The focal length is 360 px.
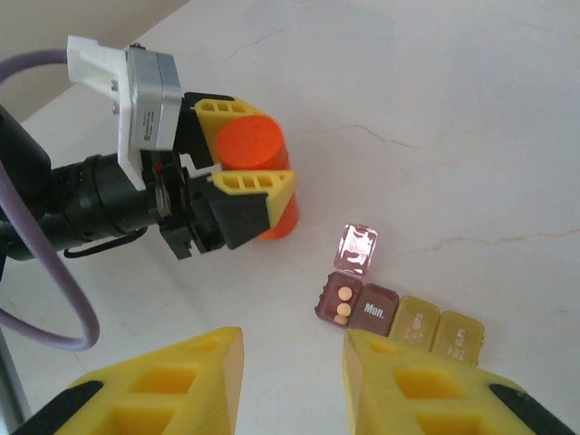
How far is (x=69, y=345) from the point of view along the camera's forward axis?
0.192 meters

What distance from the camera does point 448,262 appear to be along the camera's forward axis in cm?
29.1

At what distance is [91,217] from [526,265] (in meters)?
0.324

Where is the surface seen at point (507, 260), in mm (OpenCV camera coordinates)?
(175, 34, 281)

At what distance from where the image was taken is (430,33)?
422 mm

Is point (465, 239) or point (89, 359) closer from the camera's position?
point (465, 239)

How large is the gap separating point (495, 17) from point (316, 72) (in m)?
0.215

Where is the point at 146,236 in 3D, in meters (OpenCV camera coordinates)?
(-0.148, 0.019, 0.372)

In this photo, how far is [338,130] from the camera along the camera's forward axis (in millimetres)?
383

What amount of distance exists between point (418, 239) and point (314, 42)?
30.3 centimetres

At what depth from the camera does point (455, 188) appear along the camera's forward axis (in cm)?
32.0

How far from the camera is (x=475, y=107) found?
0.357m

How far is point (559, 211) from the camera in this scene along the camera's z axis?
29.0 centimetres

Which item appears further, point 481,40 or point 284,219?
point 481,40

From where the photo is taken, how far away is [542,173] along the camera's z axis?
30.9cm

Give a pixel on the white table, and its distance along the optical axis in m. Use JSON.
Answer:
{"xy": [471, 136], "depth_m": 0.342}

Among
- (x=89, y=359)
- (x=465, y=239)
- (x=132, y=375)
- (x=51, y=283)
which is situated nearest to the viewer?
(x=132, y=375)

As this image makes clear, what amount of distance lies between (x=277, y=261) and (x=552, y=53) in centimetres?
35.7

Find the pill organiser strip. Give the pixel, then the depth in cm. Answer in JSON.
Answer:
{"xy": [399, 317], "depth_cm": 25.5}
